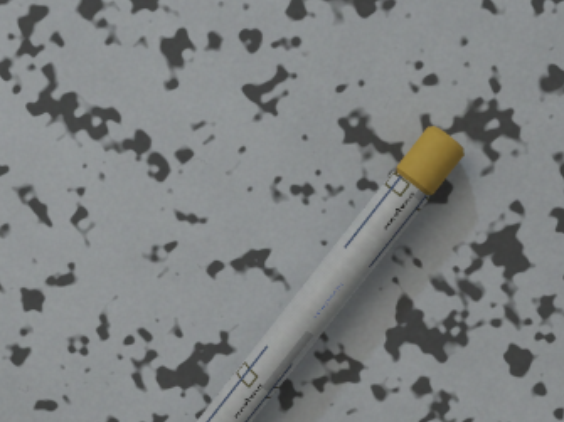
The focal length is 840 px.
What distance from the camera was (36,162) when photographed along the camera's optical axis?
19.3cm

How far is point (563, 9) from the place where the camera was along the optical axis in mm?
188

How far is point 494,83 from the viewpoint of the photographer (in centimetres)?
19.0

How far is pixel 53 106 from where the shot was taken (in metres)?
0.192

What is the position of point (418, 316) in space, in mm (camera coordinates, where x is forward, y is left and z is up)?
(196, -32, -25)

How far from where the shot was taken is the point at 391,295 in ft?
0.642

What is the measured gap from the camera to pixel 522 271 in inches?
7.67

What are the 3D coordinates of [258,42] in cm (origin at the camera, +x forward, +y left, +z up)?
(19.0, 0.5, 3.7)

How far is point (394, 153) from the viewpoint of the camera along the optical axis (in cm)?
19.2

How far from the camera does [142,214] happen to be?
0.638ft

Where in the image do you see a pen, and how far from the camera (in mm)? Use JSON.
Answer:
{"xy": [295, 332], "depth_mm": 187}
